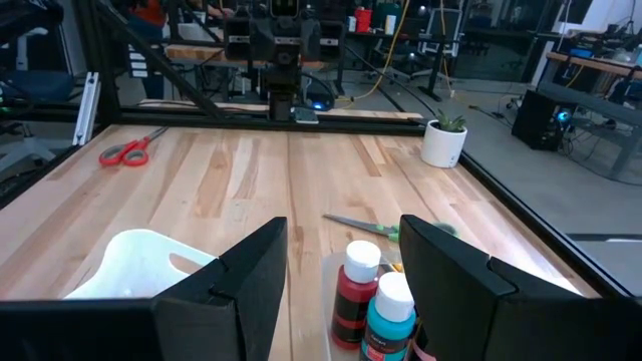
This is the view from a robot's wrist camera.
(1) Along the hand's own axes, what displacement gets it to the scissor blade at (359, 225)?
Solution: right: 4.5 cm / down: 16.6 cm / forward: 30.8 cm
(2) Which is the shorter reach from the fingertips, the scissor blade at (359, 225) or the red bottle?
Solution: the red bottle
